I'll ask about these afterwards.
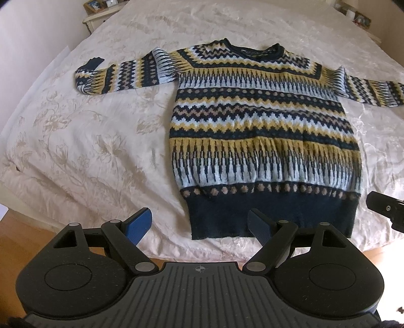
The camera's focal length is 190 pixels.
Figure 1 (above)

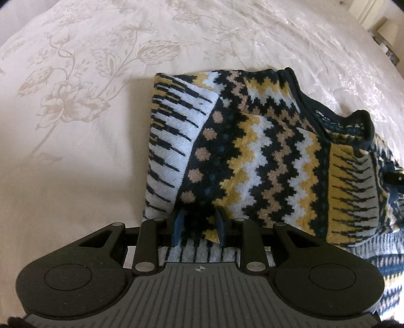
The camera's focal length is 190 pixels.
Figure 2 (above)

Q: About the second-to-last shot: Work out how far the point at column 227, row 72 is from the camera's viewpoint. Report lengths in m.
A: 0.408m
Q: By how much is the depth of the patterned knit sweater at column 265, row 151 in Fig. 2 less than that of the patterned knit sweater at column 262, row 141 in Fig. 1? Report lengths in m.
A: 0.165m
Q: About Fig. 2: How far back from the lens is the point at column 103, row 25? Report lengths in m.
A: 0.186m
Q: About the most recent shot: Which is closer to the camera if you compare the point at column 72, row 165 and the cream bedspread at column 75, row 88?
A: the point at column 72, row 165
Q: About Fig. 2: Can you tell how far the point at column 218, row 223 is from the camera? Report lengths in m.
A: 0.114m
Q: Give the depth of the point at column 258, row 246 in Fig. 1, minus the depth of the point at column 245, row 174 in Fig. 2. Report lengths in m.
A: 0.129m
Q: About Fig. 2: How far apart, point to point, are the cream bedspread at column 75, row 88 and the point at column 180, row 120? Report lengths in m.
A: 0.122m
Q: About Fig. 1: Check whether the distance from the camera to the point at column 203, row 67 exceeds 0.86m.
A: no
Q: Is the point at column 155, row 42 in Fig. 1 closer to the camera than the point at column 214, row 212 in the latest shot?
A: no
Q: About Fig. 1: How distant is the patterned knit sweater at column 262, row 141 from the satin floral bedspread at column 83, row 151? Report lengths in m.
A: 0.341m
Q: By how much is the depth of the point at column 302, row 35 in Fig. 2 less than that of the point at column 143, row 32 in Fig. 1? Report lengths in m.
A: 0.294m
